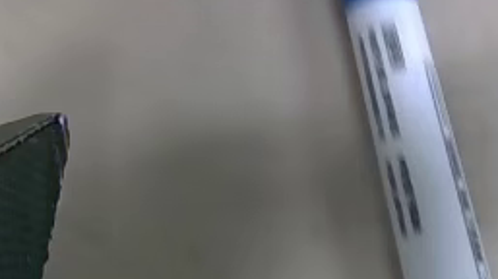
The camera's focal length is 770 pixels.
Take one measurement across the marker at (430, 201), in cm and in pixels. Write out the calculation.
True span ~ 1.3 cm
Edge pixels: (390, 211), (467, 192)
Span in the image = sqrt((467 - 390)**2 + (211 - 192)**2) = 79 px
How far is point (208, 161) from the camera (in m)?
0.137
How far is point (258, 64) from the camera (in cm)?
14.5
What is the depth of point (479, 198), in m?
0.137
